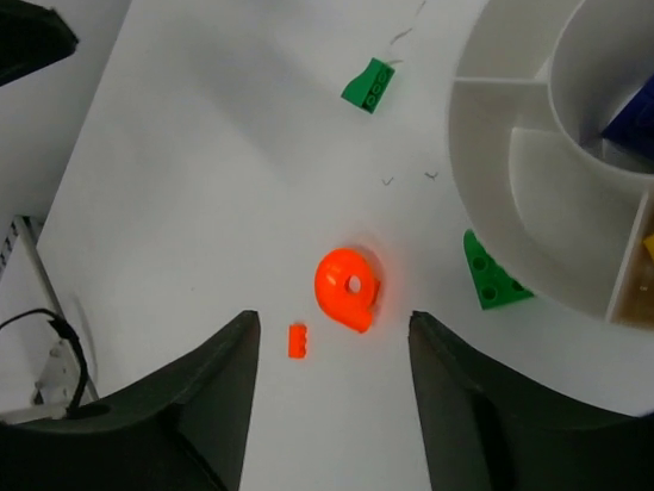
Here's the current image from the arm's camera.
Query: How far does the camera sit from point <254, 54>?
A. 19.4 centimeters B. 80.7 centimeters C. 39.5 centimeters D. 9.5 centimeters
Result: C
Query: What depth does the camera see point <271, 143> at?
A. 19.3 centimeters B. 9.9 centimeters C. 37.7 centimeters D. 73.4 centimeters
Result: C
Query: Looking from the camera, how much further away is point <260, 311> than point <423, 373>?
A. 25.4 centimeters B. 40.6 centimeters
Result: A
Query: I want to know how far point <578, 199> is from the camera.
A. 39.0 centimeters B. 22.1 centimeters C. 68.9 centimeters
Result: B
